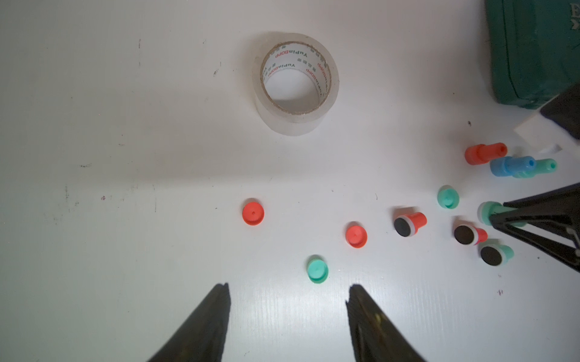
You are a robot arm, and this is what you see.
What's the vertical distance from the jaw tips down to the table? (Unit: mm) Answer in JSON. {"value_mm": 157}
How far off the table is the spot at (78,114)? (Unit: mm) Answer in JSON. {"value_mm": 0}
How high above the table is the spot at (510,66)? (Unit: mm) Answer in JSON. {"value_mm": 27}
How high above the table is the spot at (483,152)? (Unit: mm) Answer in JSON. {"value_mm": 20}
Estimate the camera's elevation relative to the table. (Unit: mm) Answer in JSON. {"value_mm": 256}
